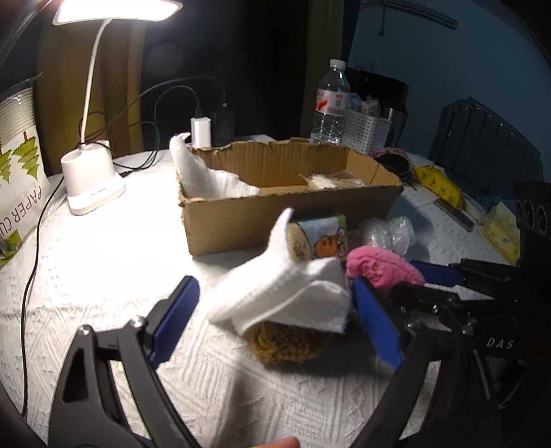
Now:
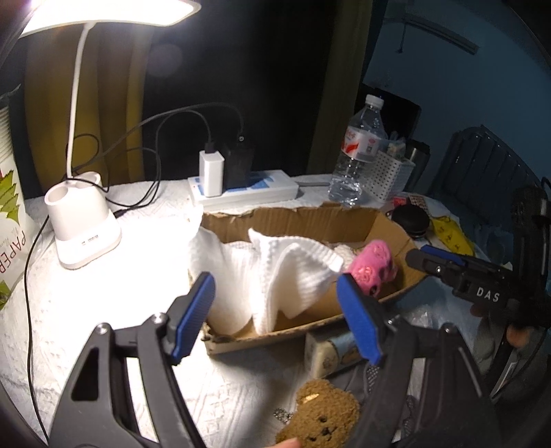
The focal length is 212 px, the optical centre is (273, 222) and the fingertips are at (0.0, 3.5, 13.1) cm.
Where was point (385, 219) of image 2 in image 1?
[356, 154]
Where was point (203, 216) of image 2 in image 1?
[191, 150]
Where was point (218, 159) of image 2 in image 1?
[206, 119]
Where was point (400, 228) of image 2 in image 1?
[373, 160]
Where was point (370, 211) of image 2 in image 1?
[340, 148]
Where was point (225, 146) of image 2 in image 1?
[212, 112]
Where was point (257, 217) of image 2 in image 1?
[236, 150]
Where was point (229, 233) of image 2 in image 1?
[213, 163]
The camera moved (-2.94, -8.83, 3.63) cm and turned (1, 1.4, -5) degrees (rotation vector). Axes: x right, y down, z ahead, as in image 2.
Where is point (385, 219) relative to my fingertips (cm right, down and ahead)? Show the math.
Same point in image 1: (356, 154)
Lens distortion: too large to triangulate
Depth by eye ≈ 28.0 cm
Right of the camera ≈ 16.4 cm
Down from the camera ≈ -0.5 cm
From the fingertips = (right, down, depth) - fingertips = (16.4, -0.5, 28.0) - (0.0, 3.5, 13.1) = (16.4, -4.0, 14.9) cm
Between the fingers? no
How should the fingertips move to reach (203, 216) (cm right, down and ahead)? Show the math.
Same point in image 1: (191, 150)
Lens distortion: too large to triangulate
Depth by eye ≈ 20.1 cm
Right of the camera ≈ -6.9 cm
Down from the camera ≈ -0.6 cm
From the fingertips = (right, down, depth) - fingertips = (-6.9, -0.6, 20.1) - (0.0, 3.5, 13.1) = (-6.9, -4.1, 7.0) cm
Between the fingers? no
